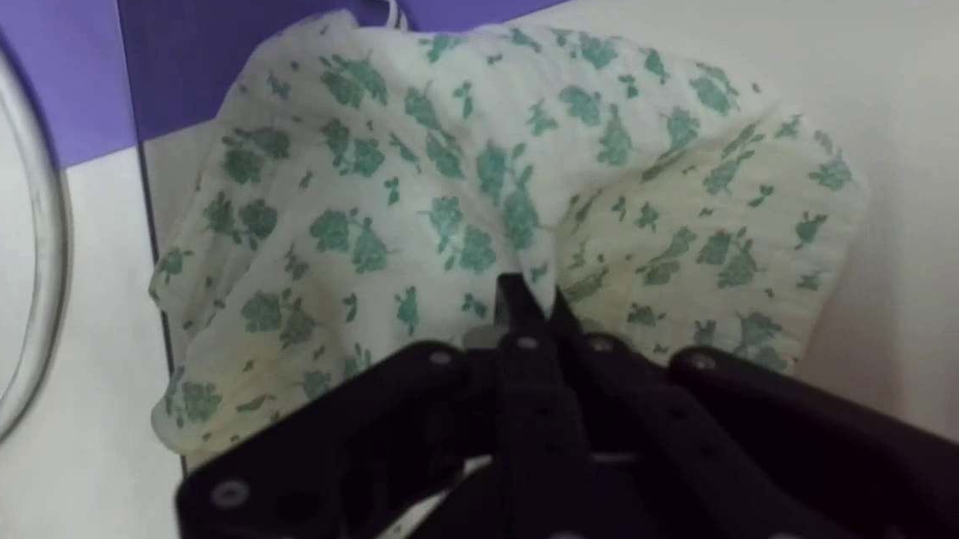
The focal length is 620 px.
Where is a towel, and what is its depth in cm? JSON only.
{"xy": [414, 203], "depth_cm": 18.0}
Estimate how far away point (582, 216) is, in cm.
18.9
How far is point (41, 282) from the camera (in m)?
0.22
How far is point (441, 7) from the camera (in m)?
0.20
